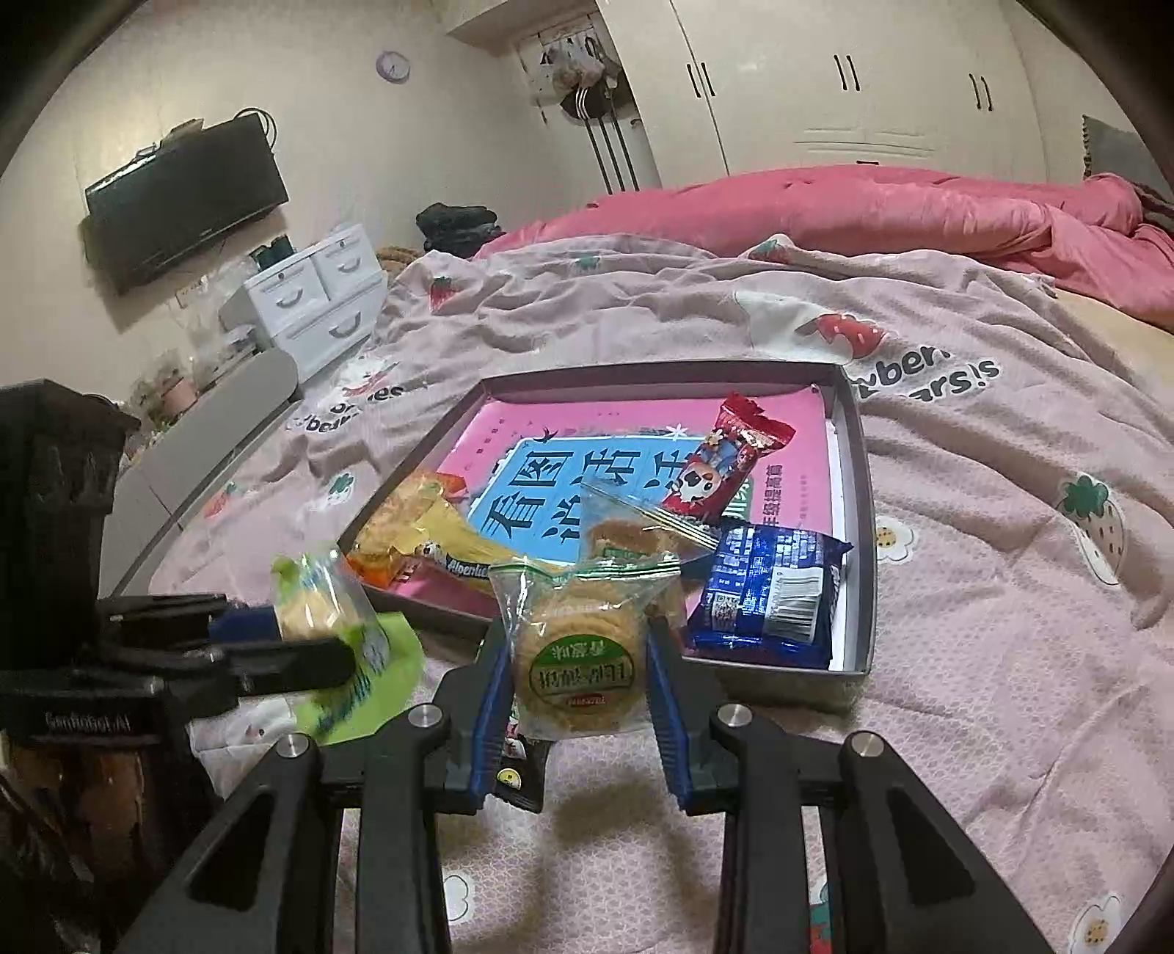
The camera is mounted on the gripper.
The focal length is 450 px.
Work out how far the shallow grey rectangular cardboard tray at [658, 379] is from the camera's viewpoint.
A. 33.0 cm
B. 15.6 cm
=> A.
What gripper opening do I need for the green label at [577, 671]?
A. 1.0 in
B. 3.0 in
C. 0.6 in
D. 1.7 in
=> A.
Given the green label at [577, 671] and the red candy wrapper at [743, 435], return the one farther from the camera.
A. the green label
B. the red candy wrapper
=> B.
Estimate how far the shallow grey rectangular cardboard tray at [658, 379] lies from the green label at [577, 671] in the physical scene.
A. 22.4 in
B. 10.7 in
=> B.
